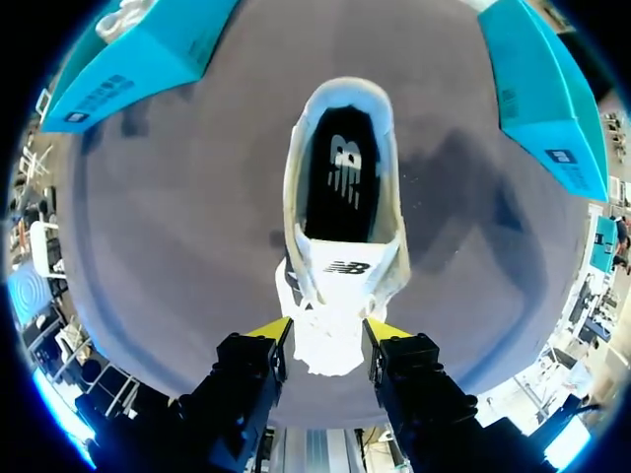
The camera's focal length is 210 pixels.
[INFO] the surface at (x=460, y=245) depth from viewpoint (cm): 23.5
[INFO] closest between the surface at (x=259, y=376) and the surface at (x=505, y=266): surface at (x=259, y=376)
[INFO] farther from viewpoint the surface at (x=178, y=218) vs the surface at (x=315, y=280): surface at (x=178, y=218)
[INFO] camera range to the surface at (x=262, y=76) (cm): 16.7
[INFO] sensor-to-surface at (x=228, y=82) distance (cm): 16.4
